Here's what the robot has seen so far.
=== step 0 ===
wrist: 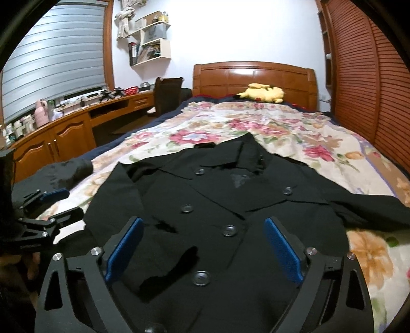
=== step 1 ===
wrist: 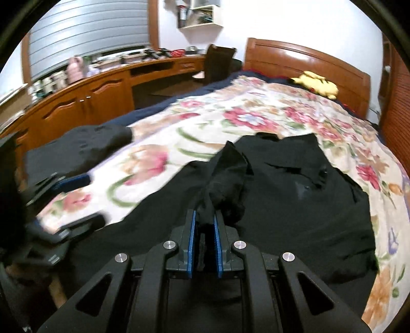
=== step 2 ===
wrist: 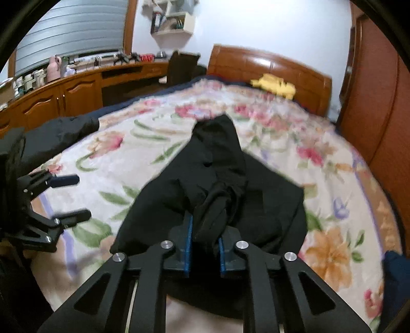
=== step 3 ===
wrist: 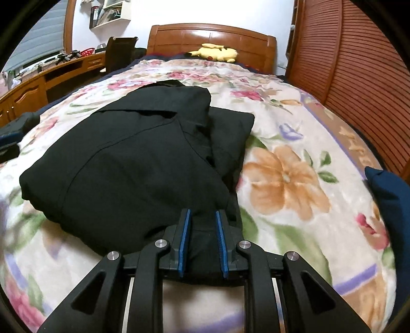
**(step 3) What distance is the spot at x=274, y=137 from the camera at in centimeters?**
The spot at x=274, y=137 sits about 29.5 centimetres away.

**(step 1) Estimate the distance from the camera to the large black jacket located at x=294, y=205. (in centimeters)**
Around 25.2 centimetres.

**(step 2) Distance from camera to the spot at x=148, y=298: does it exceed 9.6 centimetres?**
nope

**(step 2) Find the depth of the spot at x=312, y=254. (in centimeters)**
Approximately 20.7 centimetres.

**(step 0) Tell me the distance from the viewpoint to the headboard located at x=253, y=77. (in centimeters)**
The headboard located at x=253, y=77 sits about 141.6 centimetres away.

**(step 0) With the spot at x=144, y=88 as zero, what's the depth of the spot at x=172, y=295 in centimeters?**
-167.6 centimetres, approximately.

